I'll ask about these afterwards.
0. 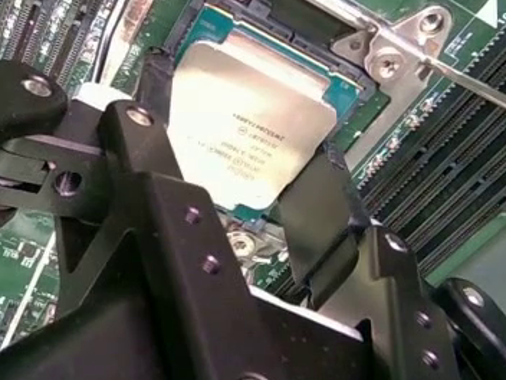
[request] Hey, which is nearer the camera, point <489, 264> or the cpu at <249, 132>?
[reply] the cpu at <249, 132>
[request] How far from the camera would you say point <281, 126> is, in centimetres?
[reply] 15 cm
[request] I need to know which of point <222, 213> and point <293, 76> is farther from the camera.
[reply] point <222, 213>
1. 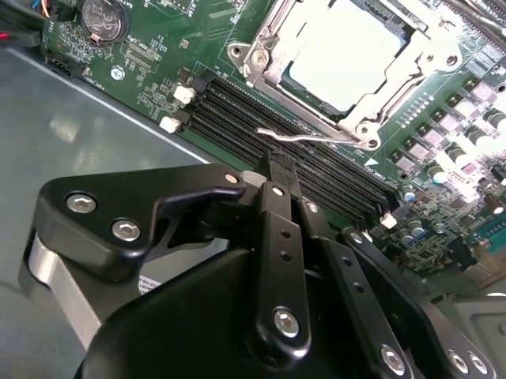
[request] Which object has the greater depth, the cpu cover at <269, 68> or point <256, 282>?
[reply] the cpu cover at <269, 68>
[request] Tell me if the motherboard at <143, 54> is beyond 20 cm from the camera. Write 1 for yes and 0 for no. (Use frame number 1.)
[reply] 0
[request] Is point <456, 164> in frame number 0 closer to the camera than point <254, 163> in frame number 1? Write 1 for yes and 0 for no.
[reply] 1
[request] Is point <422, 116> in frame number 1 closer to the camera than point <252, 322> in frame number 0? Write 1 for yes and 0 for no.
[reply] 0
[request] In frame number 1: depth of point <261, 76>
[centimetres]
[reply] 17 cm
